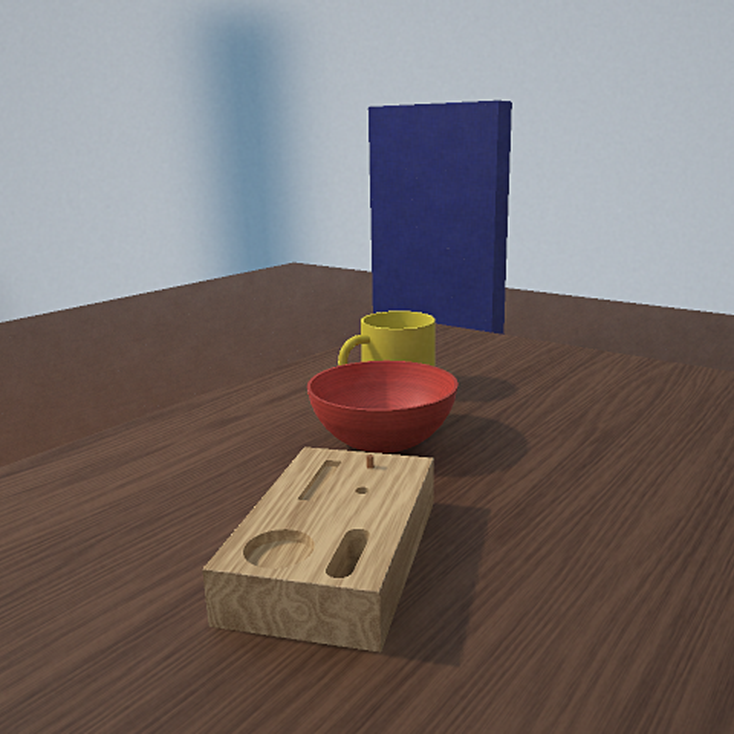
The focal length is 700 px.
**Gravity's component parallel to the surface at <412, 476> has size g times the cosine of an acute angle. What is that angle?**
approx. 90 deg

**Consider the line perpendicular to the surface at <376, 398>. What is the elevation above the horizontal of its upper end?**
approx. 36 deg

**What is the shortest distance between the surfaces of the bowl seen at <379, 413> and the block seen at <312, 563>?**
approx. 44 millimetres

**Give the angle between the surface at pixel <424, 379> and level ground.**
approx. 74 deg

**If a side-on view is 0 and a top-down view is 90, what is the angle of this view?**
approx. 18 deg

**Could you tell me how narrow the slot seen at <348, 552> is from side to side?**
approx. 16 millimetres

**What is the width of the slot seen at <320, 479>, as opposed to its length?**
approx. 13 millimetres

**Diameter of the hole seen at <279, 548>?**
approx. 42 millimetres

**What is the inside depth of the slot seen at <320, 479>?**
approx. 5 millimetres

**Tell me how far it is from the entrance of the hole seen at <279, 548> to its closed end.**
approx. 8 millimetres

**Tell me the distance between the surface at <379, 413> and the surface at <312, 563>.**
approx. 196 millimetres

